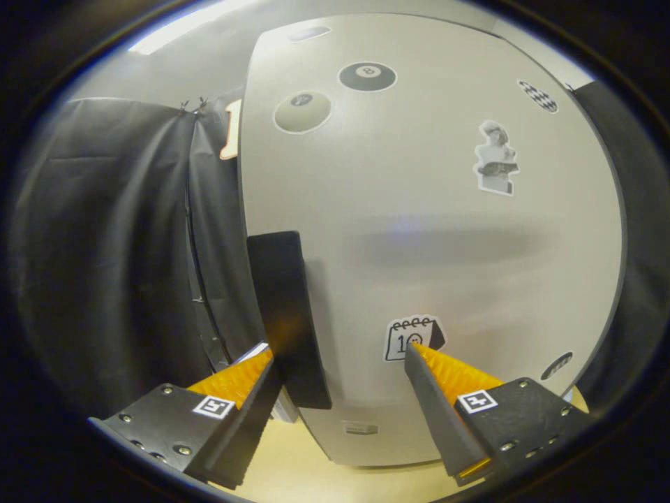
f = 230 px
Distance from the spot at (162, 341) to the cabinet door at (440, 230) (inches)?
About 42.2 in apart.
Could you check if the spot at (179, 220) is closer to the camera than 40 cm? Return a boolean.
false
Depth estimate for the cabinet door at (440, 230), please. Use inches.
Estimated at 5.6 in.
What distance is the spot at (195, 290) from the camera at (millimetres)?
Around 848 mm.
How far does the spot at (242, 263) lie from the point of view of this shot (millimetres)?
Estimated at 799 mm.
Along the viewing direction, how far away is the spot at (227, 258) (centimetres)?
I'd estimate 81.0 cm.
